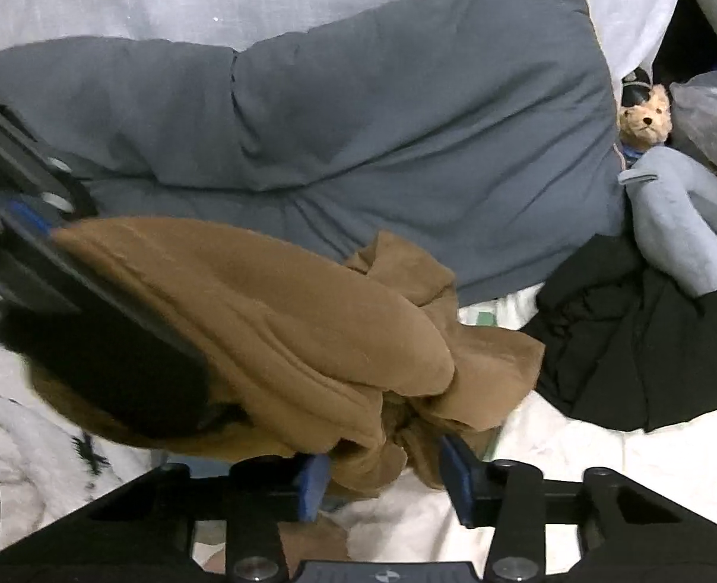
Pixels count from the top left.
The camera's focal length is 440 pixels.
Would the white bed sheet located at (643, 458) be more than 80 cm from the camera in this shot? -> no
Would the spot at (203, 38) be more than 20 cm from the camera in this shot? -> yes
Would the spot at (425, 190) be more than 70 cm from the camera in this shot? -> no
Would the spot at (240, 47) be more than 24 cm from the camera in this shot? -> yes
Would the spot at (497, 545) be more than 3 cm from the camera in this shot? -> yes
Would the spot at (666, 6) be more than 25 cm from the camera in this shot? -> yes
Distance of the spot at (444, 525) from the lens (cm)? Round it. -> 31 cm
